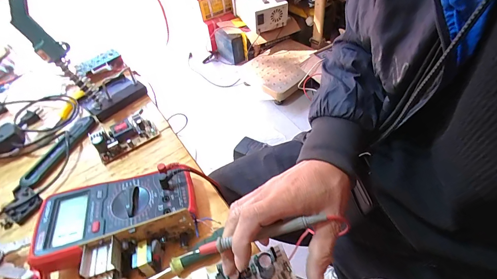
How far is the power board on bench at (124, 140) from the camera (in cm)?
47.5
